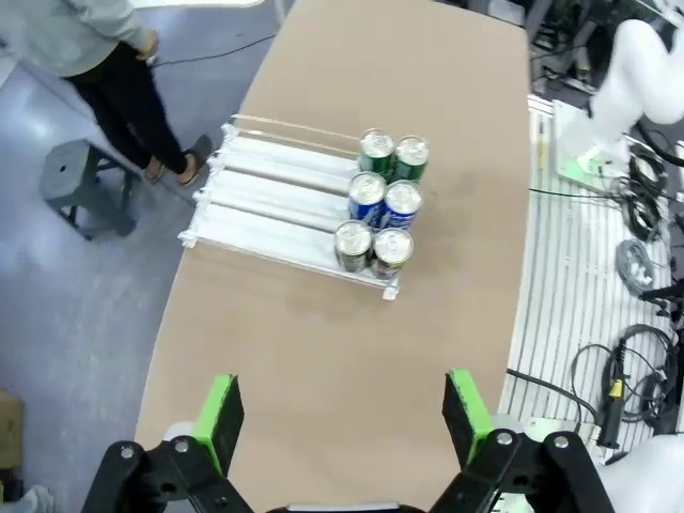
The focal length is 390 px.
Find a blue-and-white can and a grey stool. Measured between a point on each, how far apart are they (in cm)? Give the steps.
Blue-and-white can: pixel (367, 187), depth ≈ 52.9 cm
Grey stool: pixel (70, 182), depth ≈ 120.0 cm
Offset in the image plane ≈ 110.7 cm
Depth offset = 120.0 - 52.9 = 67.1 cm
Total distance = sqrt(offset in the image plane^2 + depth offset^2) = sqrt(110.7^2 + 67.1^2) = 129.4 cm
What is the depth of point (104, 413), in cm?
137.3
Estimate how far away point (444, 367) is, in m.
0.60
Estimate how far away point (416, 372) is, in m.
0.60
